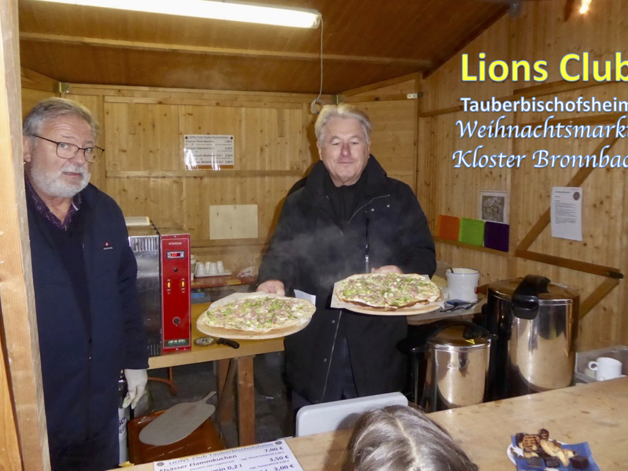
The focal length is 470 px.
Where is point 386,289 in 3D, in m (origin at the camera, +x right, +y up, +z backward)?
(0.35, -0.26, -2.29)

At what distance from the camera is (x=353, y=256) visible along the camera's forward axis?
7.56 ft

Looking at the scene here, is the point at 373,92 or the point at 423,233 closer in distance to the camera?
the point at 423,233

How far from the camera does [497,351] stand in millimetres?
2302

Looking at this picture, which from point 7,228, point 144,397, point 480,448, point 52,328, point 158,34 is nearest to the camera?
point 7,228

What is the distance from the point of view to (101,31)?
460 centimetres

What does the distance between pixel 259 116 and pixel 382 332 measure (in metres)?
4.96

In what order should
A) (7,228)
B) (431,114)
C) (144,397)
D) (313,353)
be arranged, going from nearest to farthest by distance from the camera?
(7,228) → (313,353) → (144,397) → (431,114)

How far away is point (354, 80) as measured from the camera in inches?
241

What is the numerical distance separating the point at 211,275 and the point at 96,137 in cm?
370

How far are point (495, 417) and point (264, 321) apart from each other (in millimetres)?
1073

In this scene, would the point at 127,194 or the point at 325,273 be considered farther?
the point at 127,194

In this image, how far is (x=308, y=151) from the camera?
22.2 ft

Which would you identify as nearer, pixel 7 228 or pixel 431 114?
pixel 7 228

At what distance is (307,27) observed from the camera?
4.41 m

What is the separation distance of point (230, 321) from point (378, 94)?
4742 mm

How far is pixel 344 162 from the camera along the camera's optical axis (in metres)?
2.22

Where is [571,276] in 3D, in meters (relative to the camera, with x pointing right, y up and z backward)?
(2.26, -0.36, -4.15)

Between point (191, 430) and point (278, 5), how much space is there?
3.64 m

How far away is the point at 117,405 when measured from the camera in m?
2.07

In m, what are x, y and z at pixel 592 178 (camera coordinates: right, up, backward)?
(2.33, 0.48, -3.97)

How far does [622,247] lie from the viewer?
3.70 metres

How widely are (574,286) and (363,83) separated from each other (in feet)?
12.0
